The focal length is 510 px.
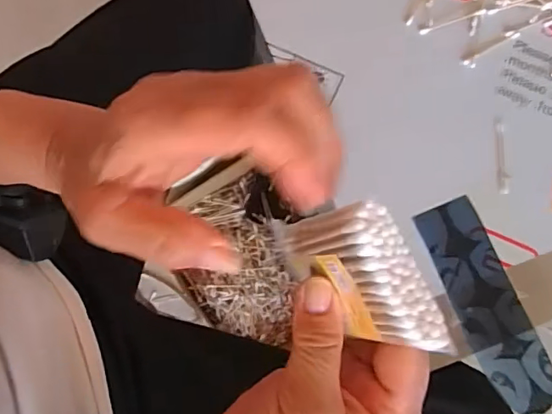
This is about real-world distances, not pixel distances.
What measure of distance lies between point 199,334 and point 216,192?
51.9 centimetres

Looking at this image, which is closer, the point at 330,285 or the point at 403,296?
the point at 403,296

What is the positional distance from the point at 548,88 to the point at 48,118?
0.479 m

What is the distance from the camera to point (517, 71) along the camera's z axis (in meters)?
0.523

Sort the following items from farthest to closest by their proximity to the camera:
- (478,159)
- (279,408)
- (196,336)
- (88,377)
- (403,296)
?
1. (478,159)
2. (196,336)
3. (88,377)
4. (279,408)
5. (403,296)

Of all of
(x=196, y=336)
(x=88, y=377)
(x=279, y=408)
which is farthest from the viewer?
(x=196, y=336)

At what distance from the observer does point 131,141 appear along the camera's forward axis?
0.606 ft

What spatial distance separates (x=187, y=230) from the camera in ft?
0.640

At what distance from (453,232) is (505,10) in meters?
0.246

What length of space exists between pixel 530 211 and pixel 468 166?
0.071 meters

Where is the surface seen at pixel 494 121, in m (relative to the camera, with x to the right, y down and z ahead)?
(0.217, -0.085, 0.511)

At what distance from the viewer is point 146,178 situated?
0.651 feet

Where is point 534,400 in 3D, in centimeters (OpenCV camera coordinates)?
(22.1, 16.6, 43.9)

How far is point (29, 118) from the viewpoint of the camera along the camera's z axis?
0.805 ft

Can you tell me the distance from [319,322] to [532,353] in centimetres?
32.4

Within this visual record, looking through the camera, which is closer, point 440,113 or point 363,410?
point 363,410

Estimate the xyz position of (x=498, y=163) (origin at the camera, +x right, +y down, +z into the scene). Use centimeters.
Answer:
(21.7, -4.2, 50.1)

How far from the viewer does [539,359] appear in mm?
449

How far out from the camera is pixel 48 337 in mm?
288

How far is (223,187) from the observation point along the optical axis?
3.028 ft

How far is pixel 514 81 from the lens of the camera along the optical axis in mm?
520

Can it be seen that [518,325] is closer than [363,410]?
No

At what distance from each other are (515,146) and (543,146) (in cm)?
2.9
